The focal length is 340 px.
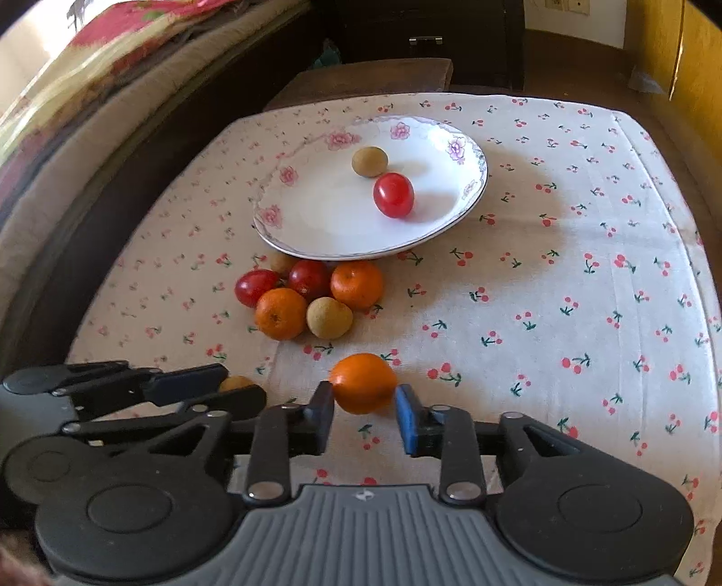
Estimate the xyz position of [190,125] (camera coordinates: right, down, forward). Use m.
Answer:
(-0.273, -0.295, 0.416)

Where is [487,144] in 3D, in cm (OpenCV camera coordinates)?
(11.9, -16.3, 28.1)

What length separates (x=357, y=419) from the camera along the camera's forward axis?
0.185 m

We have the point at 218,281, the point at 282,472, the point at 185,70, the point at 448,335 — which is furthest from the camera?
the point at 185,70

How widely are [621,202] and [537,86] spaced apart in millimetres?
864

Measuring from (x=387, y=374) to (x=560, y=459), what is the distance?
8.9 centimetres

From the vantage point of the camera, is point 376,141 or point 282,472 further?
point 376,141

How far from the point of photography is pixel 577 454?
0.199ft

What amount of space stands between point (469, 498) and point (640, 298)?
20.9 cm

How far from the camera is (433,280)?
0.219m

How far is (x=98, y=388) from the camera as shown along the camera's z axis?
132 millimetres

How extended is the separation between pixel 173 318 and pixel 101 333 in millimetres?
108

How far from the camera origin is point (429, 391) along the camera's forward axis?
0.183 m

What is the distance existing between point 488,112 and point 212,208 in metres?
0.321

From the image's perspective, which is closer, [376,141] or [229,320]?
[229,320]

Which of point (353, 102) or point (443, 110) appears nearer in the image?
point (443, 110)

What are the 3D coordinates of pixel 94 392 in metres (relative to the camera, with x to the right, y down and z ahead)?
(-0.141, 0.042, 0.130)

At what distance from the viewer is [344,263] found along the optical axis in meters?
0.214

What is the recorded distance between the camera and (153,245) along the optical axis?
31.1 centimetres

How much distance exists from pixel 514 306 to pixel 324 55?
2.965 ft

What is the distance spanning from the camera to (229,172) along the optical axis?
35.2cm

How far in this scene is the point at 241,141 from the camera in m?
0.395

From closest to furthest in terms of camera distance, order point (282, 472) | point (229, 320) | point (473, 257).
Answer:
1. point (282, 472)
2. point (473, 257)
3. point (229, 320)
